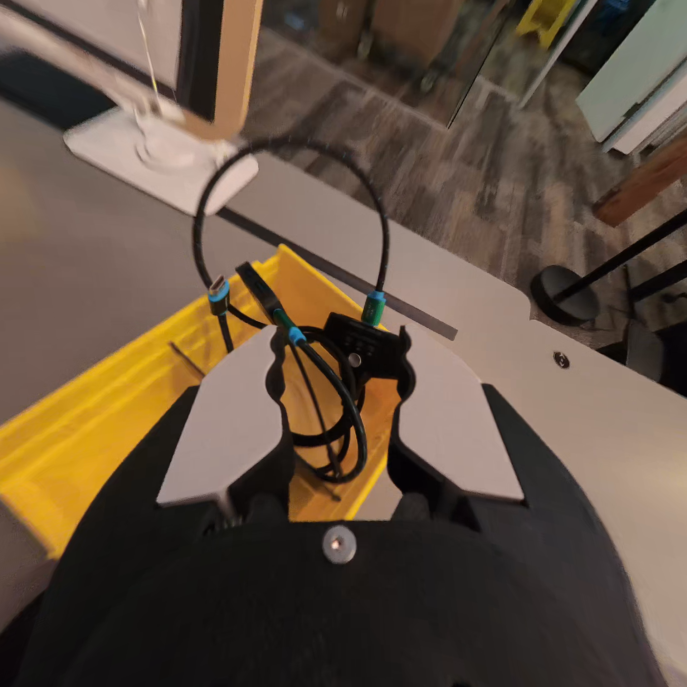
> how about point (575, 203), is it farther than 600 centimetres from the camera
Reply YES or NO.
NO
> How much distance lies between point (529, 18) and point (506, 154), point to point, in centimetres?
343.6 centimetres
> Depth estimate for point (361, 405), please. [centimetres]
33.3 centimetres
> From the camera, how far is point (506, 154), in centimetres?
233.2 centimetres
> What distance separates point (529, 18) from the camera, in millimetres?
3866 millimetres
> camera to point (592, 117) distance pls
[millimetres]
3106 millimetres
